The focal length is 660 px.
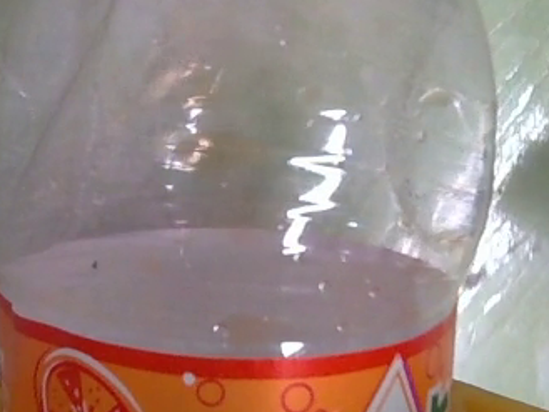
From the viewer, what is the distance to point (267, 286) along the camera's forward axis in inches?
2.43

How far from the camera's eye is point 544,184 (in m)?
0.13

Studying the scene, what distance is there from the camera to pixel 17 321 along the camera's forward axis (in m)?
0.07

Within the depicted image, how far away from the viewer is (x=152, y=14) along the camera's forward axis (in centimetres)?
7.3

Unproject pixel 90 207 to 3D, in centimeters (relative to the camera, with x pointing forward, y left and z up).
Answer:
(6.7, 1.9, 0.0)

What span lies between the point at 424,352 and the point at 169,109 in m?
0.04

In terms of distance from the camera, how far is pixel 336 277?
0.06 metres

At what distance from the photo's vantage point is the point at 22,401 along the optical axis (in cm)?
6.5

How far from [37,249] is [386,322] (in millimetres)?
36

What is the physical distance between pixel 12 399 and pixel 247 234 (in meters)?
0.03

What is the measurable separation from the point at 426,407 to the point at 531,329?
76mm

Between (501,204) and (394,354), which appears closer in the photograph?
(394,354)

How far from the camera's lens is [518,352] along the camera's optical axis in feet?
0.45

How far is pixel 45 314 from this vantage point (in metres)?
0.06

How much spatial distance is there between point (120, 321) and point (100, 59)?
3.1cm

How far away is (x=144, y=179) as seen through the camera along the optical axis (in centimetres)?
6.6

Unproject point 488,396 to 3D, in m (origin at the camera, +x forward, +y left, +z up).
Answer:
(0.087, -0.027, -0.024)

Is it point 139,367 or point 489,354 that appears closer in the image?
point 139,367

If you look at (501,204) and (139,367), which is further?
(501,204)

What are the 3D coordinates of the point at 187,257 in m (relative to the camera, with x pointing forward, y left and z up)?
(0.063, 0.008, -0.005)
